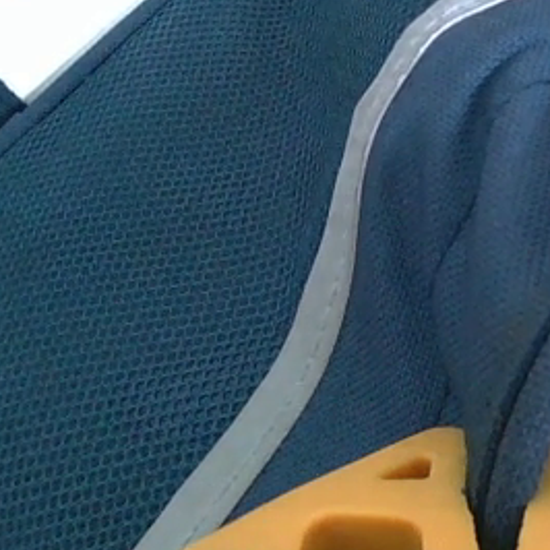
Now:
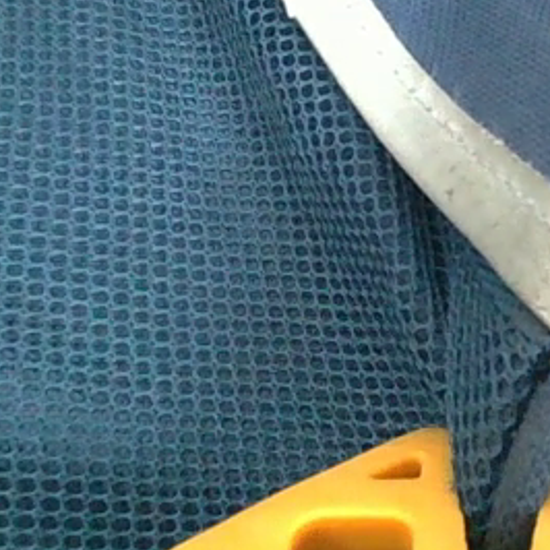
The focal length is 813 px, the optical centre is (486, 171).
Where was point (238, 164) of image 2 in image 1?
hidden
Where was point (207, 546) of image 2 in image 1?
on the gripper
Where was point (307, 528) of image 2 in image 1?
on the gripper
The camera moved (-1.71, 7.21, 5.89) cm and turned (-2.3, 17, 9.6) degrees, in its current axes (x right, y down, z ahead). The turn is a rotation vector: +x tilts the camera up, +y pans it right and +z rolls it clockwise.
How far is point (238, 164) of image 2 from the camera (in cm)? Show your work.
Same point in image 1: hidden, so can't triangulate
Estimated depth ≈ 13.4 cm
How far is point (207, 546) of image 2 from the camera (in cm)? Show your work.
Same point in image 1: it moves with the camera, so can't triangulate
Estimated depth ≈ 6.6 cm
